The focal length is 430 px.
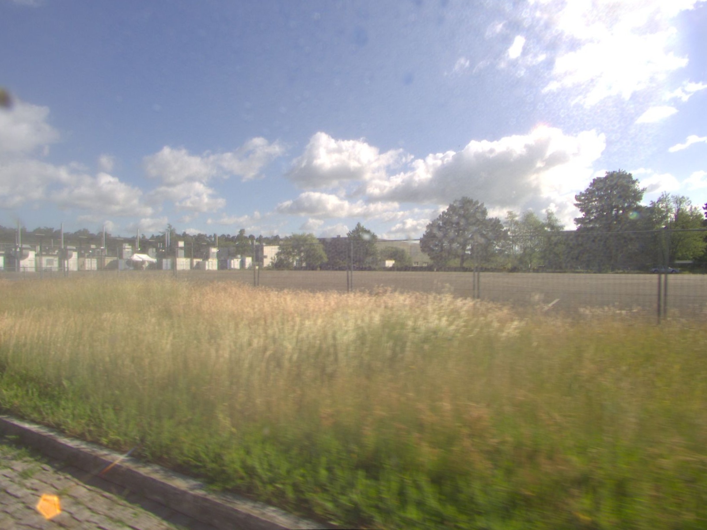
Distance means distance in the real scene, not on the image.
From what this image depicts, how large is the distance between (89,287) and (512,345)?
10893 millimetres

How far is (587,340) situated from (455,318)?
1.66 meters

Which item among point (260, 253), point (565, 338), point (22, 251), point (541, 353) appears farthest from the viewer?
point (22, 251)

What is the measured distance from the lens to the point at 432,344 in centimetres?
496

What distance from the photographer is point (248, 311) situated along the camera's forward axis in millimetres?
8688

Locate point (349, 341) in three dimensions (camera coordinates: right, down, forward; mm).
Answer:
(-51, 835, 4893)

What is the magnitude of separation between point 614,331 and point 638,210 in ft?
281

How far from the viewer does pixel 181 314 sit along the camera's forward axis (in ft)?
25.9

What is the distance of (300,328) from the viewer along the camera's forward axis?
6.90m

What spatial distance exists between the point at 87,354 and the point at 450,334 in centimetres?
436

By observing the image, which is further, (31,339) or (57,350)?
(31,339)

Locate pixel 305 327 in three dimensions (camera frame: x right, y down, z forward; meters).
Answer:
(-0.78, 0.96, 6.95)

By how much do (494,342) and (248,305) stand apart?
4731 millimetres

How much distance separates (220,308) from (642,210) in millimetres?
91676

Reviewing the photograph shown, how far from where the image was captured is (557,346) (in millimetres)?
5276

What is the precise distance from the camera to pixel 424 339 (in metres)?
5.46

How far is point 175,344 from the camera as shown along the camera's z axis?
5785mm

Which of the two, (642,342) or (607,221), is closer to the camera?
(642,342)

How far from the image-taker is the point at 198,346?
5.43m

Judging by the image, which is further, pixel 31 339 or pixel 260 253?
pixel 260 253

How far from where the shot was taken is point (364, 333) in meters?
5.51

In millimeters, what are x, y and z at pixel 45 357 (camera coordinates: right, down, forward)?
(-3986, 1148, 5380)

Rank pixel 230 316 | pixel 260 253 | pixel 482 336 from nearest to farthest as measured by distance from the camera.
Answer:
1. pixel 482 336
2. pixel 230 316
3. pixel 260 253
